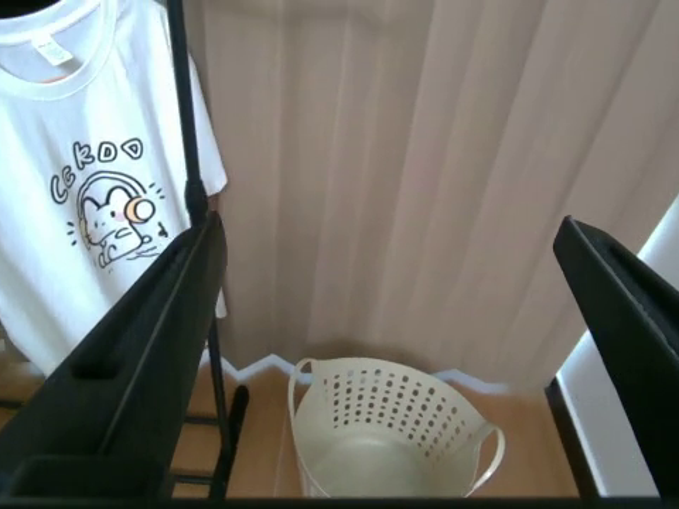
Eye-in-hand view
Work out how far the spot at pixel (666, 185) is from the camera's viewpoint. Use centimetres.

97 cm

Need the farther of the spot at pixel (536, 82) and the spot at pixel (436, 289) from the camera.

the spot at pixel (436, 289)

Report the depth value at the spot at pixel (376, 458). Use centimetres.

125 cm

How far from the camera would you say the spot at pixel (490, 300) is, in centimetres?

121 cm

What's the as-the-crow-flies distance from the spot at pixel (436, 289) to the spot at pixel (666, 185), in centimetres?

57 cm

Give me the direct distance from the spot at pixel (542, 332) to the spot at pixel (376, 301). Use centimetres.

50 cm

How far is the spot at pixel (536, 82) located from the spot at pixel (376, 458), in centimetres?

101 cm

